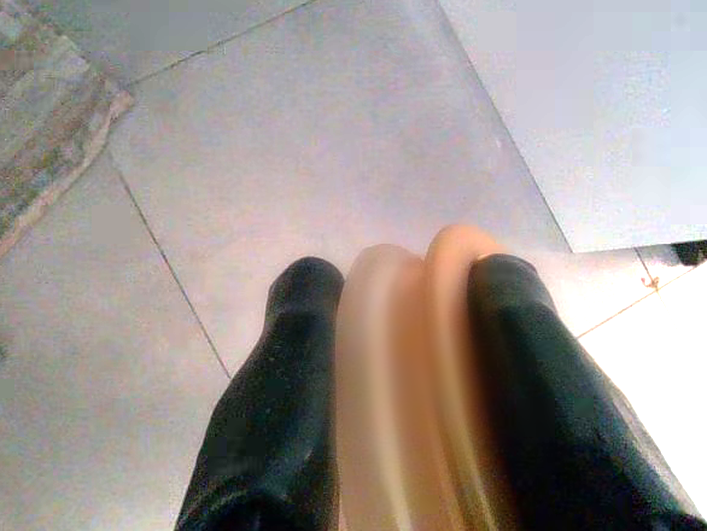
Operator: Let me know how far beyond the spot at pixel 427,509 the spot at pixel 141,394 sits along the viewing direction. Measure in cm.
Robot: 58.8cm.
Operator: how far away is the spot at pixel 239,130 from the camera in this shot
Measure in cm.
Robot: 66.0cm.
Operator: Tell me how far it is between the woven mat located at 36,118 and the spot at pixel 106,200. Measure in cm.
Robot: 13.5cm.
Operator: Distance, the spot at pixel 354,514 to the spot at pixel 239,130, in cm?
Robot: 65.4cm.
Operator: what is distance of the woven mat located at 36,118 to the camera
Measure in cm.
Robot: 64.1cm.
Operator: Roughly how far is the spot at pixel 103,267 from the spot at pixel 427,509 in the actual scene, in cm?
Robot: 68.7cm.
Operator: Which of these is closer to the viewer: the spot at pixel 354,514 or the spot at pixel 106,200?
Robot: The spot at pixel 354,514.
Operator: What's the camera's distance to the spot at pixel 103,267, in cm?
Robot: 65.6cm.
